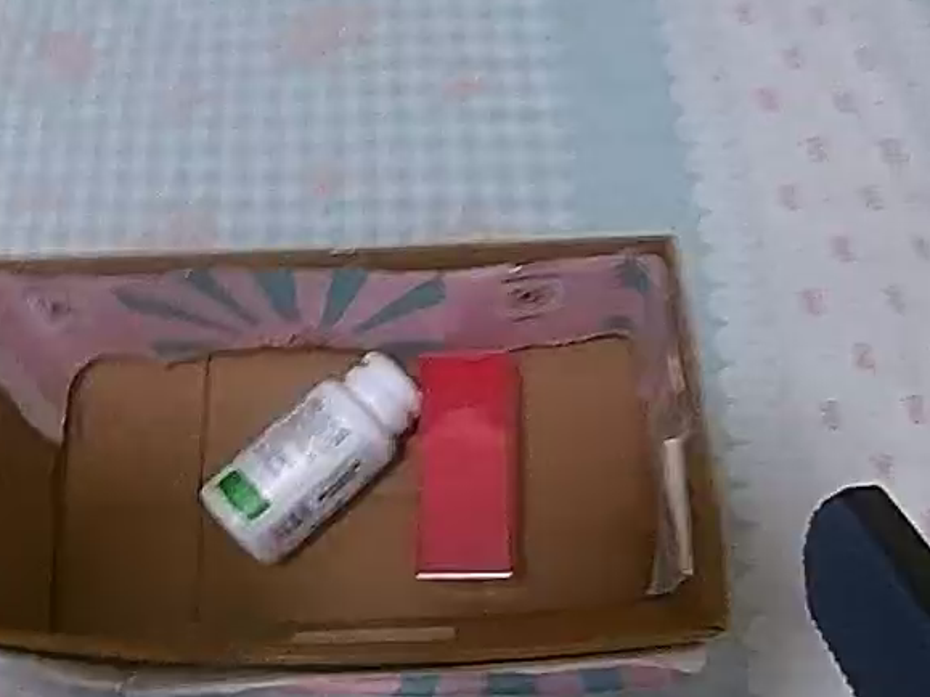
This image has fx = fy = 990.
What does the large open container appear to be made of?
It appears to be made of cardboard.
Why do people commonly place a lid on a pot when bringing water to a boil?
A lid traps heat and steam, so the water boils more quickly.
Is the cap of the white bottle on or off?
The cap is on.
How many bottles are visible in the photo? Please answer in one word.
One
What's the grasp width for the red flat box at pixel (471, 463) (cm)? Format: JSON
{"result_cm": 4.6}
